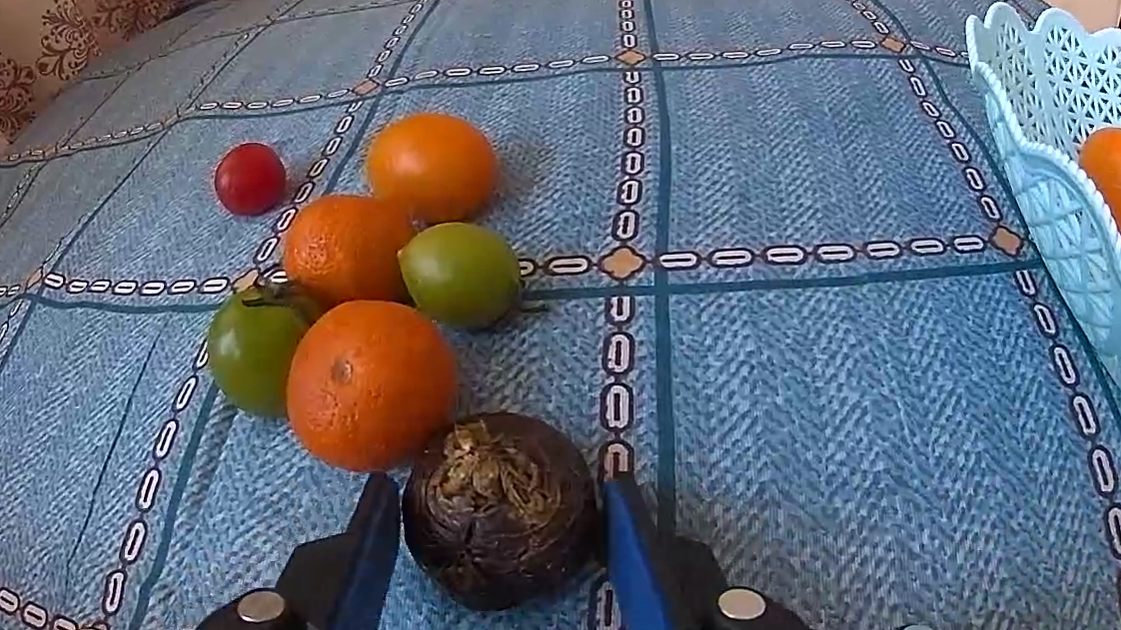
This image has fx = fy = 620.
1. Does the dark brown wrinkled fruit near (x=501, y=509) exceed the width that fits between gripper fingers opened to 2.3 centimetres?
yes
2. Horizontal direction for moving the dark brown wrinkled fruit near (x=501, y=509) to the green tomato near (x=251, y=347)? (left/right)
left
3. Measured from the camera, is the green tomato near (x=251, y=347) closer or farther than the red tomato near (x=249, y=178)?
closer
4. If the lime-green fruit near (x=461, y=275) were picked up and set down at the green tomato near (x=251, y=347), which way would it have moved across the image: left or right?
left
5. Pretend the robot grabs the red tomato near (x=249, y=178) and brings it to the dark brown wrinkled fruit near (x=501, y=509). Does the gripper carry it left or right in the frame?
right
6. In the wrist camera image, which vertical direction is the dark brown wrinkled fruit near (x=501, y=509) from the red tomato near (x=249, y=178)? Reply with down or up.
down
